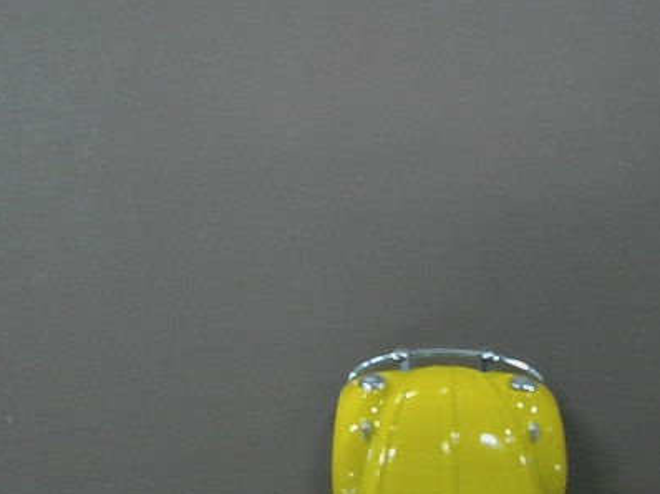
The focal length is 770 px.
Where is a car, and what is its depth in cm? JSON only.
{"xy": [450, 463], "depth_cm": 13.4}
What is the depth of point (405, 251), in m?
0.191
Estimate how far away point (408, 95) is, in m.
0.202
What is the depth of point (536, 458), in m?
0.142
